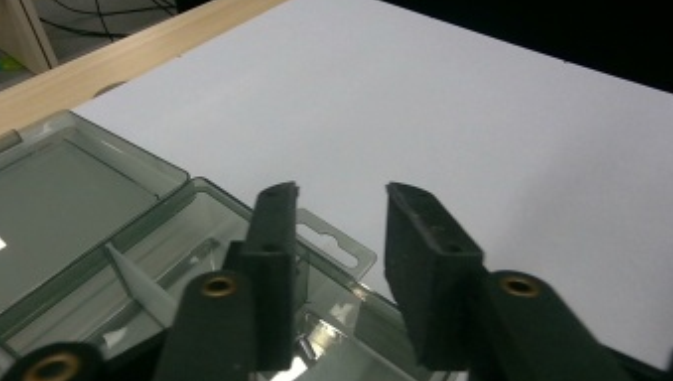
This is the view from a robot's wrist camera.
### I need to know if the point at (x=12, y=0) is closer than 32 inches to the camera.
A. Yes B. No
B

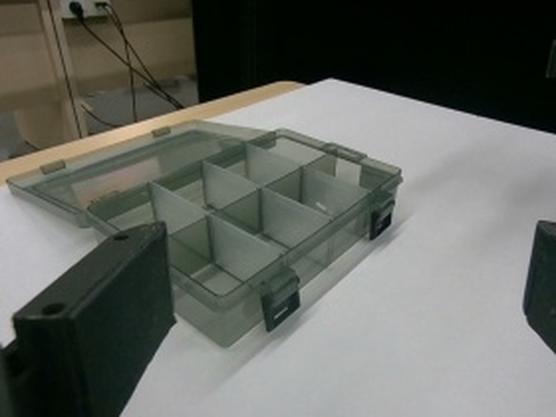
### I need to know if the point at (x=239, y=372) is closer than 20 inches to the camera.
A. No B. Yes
B

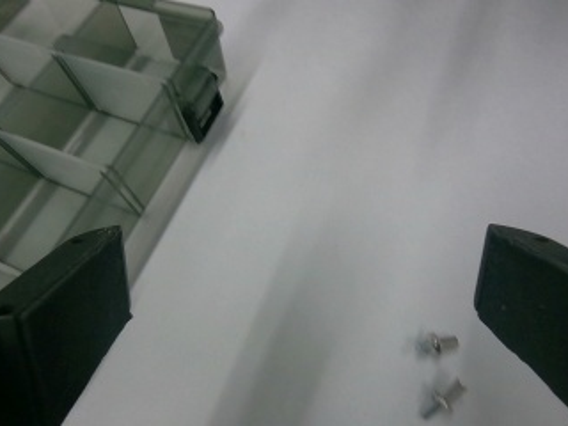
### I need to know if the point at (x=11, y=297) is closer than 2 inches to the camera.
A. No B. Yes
A

